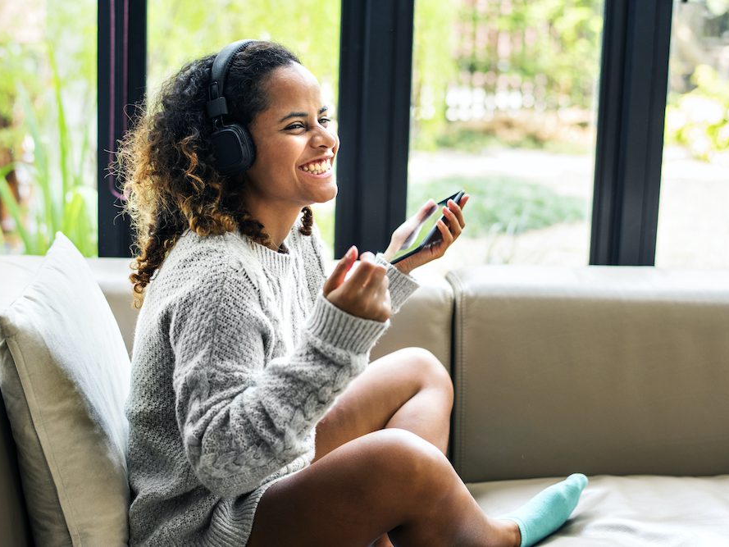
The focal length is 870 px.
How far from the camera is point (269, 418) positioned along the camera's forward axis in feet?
3.71

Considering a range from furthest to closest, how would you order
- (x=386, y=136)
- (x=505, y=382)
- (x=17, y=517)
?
(x=386, y=136) > (x=505, y=382) > (x=17, y=517)

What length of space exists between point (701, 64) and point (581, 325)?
896 mm

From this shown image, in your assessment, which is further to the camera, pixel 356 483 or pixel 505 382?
pixel 505 382

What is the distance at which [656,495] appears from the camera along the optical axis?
1743 mm

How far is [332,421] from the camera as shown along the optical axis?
5.26ft

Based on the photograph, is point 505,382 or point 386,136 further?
point 386,136

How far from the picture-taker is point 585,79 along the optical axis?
7.56 feet

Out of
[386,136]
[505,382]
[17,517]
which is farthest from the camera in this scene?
[386,136]

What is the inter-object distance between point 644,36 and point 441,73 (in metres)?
0.53

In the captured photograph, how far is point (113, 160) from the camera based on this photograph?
2.15m

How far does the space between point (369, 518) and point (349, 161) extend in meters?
1.19

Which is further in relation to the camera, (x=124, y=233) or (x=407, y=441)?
(x=124, y=233)

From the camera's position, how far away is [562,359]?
189cm

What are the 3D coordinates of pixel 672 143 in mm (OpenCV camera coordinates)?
(831, -352, 2338)

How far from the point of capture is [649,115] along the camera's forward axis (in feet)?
7.48

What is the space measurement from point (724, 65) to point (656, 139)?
28cm

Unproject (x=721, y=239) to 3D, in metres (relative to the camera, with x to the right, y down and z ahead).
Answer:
(0.99, -0.10, 2.39)

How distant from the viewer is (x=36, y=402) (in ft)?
4.00

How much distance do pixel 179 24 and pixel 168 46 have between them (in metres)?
0.06

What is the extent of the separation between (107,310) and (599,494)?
103 centimetres

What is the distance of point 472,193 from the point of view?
7.61ft

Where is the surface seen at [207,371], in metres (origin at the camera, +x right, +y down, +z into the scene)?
(-0.21, 0.13, 1.15)
